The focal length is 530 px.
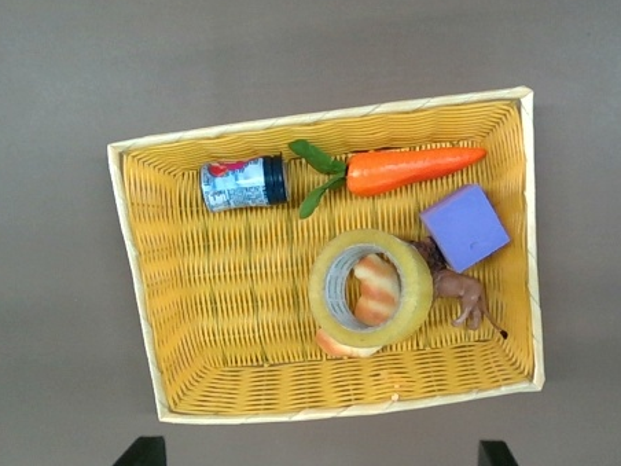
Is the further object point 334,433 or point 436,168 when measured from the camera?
point 334,433

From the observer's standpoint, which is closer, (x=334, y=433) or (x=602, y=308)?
(x=602, y=308)

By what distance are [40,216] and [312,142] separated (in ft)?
0.992

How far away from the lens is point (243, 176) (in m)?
0.511

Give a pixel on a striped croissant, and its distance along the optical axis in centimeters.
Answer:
(378,290), 52.8 centimeters

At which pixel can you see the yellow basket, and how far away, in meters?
(139,271), 0.526 meters

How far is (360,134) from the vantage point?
51.3 centimetres

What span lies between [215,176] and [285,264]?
11.9 cm

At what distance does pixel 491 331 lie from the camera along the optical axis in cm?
54.7

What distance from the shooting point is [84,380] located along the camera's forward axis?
1.992ft

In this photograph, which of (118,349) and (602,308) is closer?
(602,308)

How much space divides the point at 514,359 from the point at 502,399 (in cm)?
7.1

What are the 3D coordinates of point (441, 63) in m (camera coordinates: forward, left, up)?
(0.528, -0.131, 0.169)

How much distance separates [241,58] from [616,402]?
54.3cm

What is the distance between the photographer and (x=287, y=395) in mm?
547

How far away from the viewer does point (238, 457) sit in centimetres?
60.1

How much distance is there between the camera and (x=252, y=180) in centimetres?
51.0

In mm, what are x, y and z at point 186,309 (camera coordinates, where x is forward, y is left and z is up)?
(581, 132, -83)

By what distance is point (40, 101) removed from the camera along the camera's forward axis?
1.880 feet
